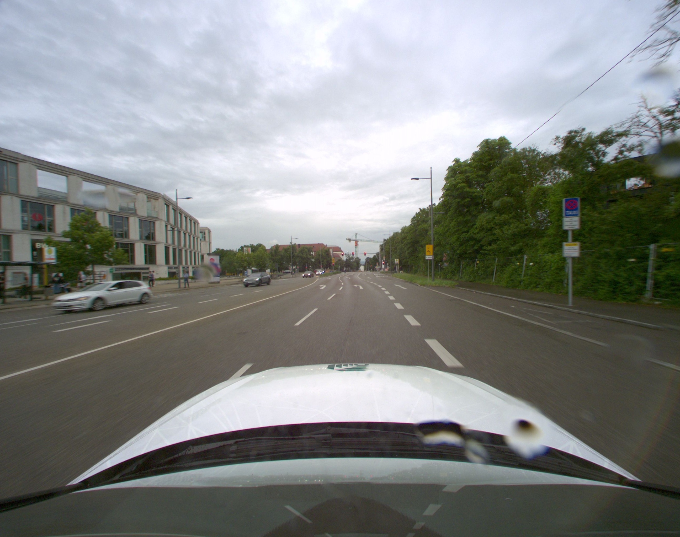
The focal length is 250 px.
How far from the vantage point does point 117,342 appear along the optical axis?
18.2 ft

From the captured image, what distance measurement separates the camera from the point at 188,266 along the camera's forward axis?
6046 cm

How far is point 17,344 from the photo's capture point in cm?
595

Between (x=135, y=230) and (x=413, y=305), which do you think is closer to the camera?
(x=413, y=305)

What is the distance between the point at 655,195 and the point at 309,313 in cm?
1354

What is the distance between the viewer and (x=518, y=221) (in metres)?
19.6

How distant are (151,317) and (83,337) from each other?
9.82ft

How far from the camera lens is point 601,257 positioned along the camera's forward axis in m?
10.6

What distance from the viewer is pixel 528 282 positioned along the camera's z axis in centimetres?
1486

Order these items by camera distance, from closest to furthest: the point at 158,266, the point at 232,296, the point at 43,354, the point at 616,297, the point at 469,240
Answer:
the point at 43,354 → the point at 616,297 → the point at 232,296 → the point at 469,240 → the point at 158,266

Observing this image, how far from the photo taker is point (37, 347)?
5525mm

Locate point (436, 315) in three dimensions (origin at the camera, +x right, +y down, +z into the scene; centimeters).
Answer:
(301, 158, 838)

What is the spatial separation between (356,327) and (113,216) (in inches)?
1837

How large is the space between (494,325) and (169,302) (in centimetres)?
1691

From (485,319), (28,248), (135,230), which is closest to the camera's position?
(485,319)

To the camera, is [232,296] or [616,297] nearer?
[616,297]

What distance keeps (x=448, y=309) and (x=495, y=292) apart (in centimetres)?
629

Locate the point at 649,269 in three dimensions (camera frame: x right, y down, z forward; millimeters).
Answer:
(10700, 84, 8940)

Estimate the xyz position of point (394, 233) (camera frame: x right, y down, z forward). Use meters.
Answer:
(14.68, -9.88, 75.18)

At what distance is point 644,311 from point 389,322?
7276 mm

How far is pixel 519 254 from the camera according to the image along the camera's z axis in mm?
18006

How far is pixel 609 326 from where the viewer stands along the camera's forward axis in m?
6.38
